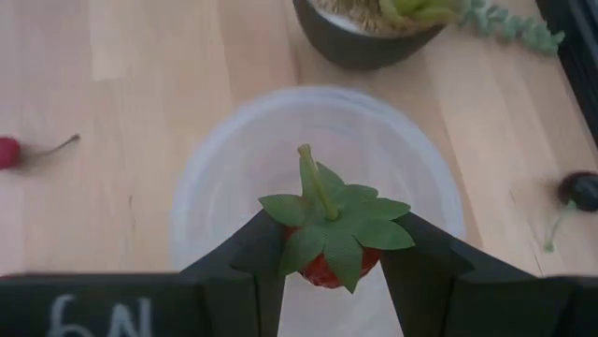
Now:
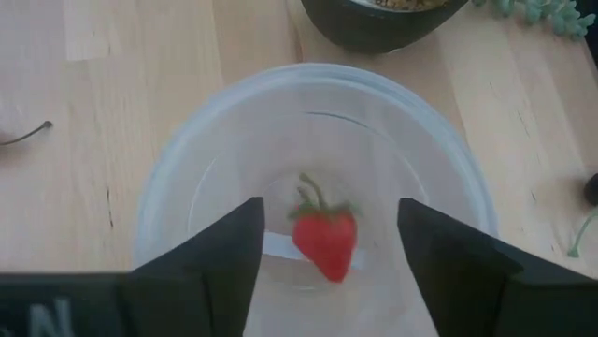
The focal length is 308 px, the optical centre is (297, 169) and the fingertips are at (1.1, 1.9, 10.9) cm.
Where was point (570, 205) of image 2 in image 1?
[545, 205]
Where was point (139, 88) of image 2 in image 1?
[156, 103]
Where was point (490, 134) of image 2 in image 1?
[472, 141]
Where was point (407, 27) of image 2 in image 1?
[394, 50]
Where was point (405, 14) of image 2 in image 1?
[391, 40]
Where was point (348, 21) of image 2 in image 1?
[341, 45]
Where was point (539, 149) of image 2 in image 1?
[517, 154]
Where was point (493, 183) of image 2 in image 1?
[476, 185]
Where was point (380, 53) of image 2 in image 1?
[373, 69]
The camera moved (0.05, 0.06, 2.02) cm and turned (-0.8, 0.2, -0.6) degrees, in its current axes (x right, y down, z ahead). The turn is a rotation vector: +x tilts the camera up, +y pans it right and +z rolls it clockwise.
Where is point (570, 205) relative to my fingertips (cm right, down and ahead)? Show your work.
Match in image 1: (545, 205)
Lens distortion: small
Without the rotation = (545, 205) rotated by (0.8, -0.2, 0.6) degrees = (542, 203)
Disparity in x = 542 - 570 = -28 px
Pixels from centre = 542 - 297 = 245 px
Depth = (focal length × move right - pixels from centre × move ahead) / disparity = (308 × 0.05 - 245 × 2.02) / (-28) = (15.4 - 494.9) / (-28) = -479.5 / (-28) = 17.1 cm
Right of the camera ≈ 15.4 cm
Down from the camera ≈ 2.0 cm
From the fingertips = (right, down, depth) - fingertips = (15.4, 2.0, 17.1) - (1.1, 1.9, 10.9) = (14.3, 0.1, 6.2) cm
Would closing now pinch that exact spot? no
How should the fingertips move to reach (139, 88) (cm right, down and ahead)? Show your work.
Match in image 1: (156, 103)
Lens distortion: small
Without the rotation = (156, 103) rotated by (0.8, -0.2, 0.6) degrees = (155, 97)
Disparity in x = 155 - 139 = 16 px
Pixels from centre = 155 - 297 = -142 px
Depth = (focal length × move right - pixels from centre × move ahead) / disparity = (308 × 0.05 - (-142) × 2.02) / 16 = (15.4 - (-286.84)) / 16 = 302.24 / 16 = 18.9 cm
Right of the camera = (x - centre x) × depth / focal length = (139 - 297) × 18.9 / 308 = -9.7 cm
Down from the camera = (y - centre y) × depth / focal length = (88 - 169) × 18.9 / 308 = -5.0 cm
From the fingertips = (right, down, depth) - fingertips = (-9.7, -5.0, 18.9) - (1.1, 1.9, 10.9) = (-10.8, -6.9, 8.0) cm
Would closing now pinch that exact spot? no
